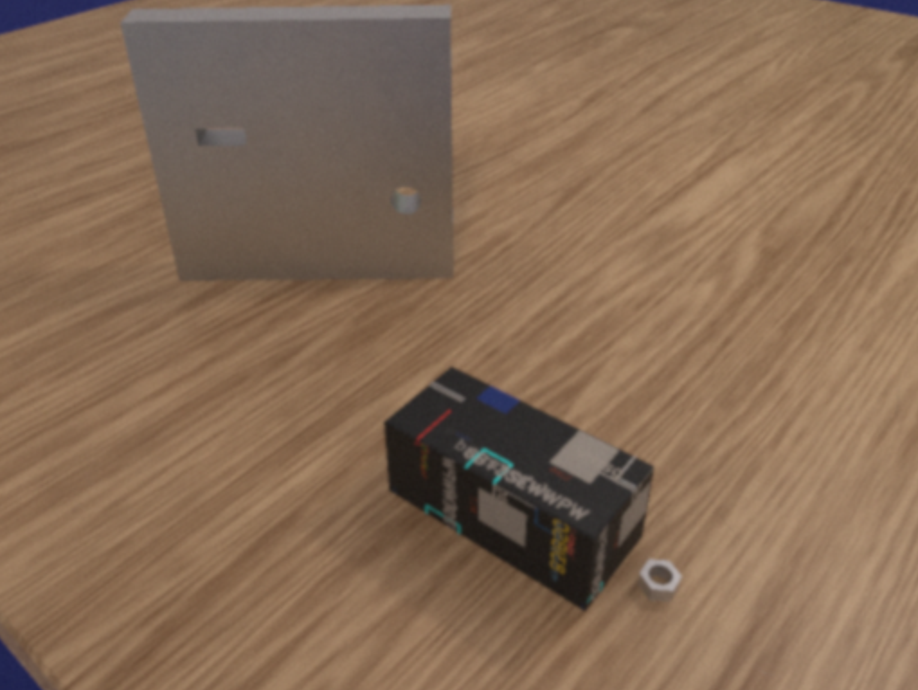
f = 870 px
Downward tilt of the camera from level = 38°
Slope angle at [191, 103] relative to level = 90°
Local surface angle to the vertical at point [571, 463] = 90°
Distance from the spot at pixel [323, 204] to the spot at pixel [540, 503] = 8.7 inches
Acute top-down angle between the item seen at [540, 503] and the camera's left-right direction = 38°
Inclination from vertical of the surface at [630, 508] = 1°
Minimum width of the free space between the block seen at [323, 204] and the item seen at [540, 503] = 4.8 inches
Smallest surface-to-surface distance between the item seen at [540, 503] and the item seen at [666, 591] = 0.3 inches
